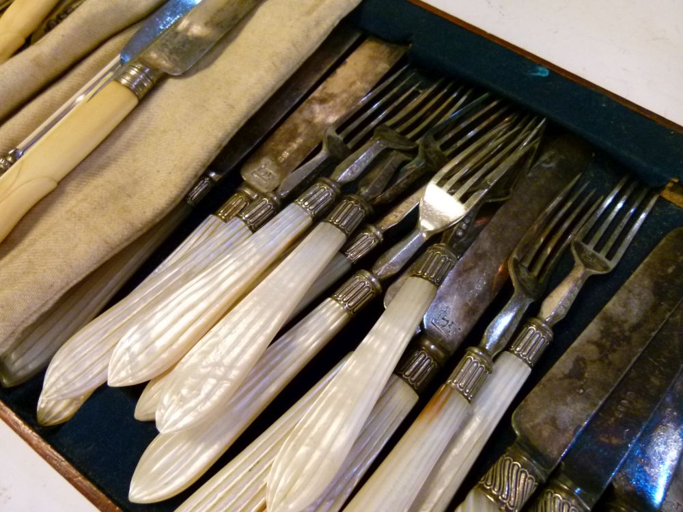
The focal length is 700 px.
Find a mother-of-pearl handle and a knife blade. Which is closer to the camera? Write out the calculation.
Mother-of-pearl handle: pixel (237, 414), depth ≈ 22.3 cm
Knife blade: pixel (498, 247), depth ≈ 25.6 cm
Compare the depths: 22.3 < 25.6
Closer: mother-of-pearl handle
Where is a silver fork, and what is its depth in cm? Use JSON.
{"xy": [589, 261], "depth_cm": 25.6}
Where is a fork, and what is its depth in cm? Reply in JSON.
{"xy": [128, 313], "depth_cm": 23.6}
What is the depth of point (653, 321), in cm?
24.2
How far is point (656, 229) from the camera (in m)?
0.266
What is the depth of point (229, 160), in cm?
28.5
